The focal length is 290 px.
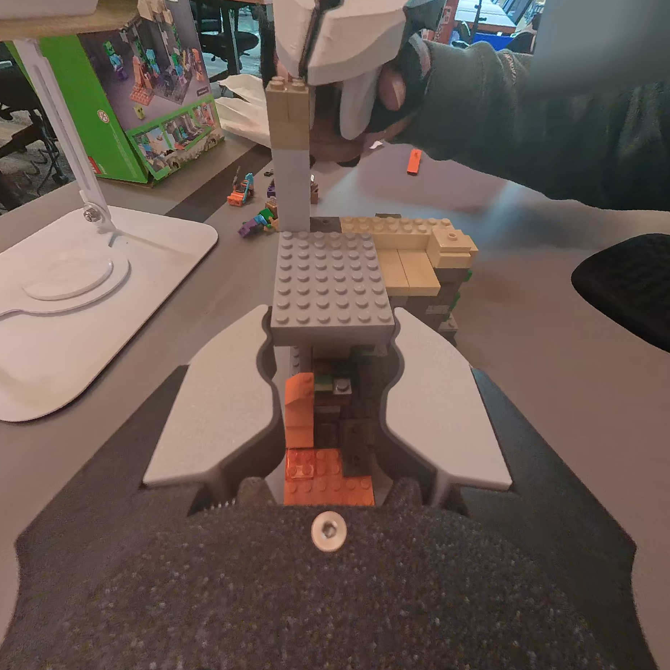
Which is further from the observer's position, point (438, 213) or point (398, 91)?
point (438, 213)

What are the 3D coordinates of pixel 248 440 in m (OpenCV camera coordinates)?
(-0.020, 0.024, 0.068)

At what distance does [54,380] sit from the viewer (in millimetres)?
190

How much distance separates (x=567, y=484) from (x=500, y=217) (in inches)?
15.54

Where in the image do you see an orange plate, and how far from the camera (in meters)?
(327,475), 0.168 meters

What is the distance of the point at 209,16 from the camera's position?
2512mm

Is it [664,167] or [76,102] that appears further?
[76,102]

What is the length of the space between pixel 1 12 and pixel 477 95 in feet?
0.977

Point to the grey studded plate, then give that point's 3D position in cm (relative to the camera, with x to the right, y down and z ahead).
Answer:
(331,283), at (-0.2, -2.2, 12.5)

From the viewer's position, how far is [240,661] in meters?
0.037

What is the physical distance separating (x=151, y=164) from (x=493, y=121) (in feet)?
1.210

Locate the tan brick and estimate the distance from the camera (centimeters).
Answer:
[287, 99], 10.3 centimeters

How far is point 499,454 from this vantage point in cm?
6.7

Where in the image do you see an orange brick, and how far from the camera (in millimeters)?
[299, 409], 157 millimeters

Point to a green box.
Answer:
(100, 107)

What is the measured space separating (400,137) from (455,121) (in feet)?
0.148

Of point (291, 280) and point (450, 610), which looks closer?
point (450, 610)

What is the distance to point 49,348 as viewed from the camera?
0.203m

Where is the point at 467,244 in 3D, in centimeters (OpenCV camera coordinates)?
(6.6, -4.6, 14.5)

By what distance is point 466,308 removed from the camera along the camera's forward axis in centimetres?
26.2

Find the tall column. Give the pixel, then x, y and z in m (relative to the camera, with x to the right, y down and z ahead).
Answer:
(291,152), at (-0.018, -0.075, 0.118)

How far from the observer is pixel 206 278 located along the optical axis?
266mm

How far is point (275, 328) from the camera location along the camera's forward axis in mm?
110
